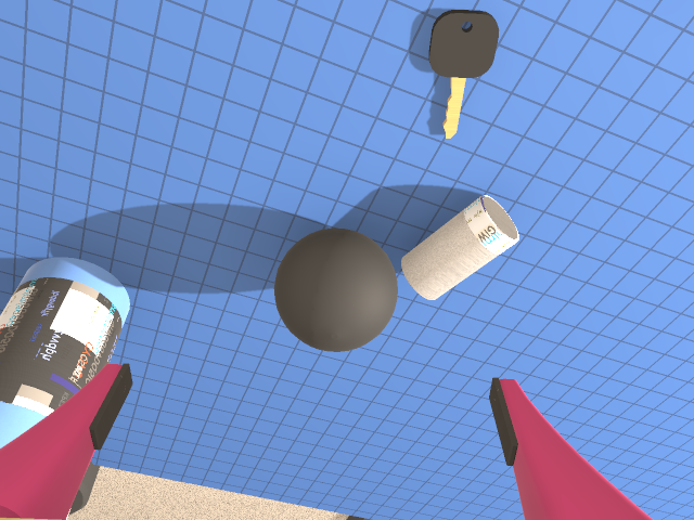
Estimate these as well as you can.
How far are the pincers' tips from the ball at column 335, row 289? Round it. 8 cm.
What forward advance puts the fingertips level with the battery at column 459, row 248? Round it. 10 cm.
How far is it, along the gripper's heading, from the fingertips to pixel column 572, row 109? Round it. 11 cm.
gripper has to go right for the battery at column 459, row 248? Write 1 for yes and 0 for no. 1
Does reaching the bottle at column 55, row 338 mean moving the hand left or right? Left.
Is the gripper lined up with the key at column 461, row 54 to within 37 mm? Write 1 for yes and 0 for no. 0
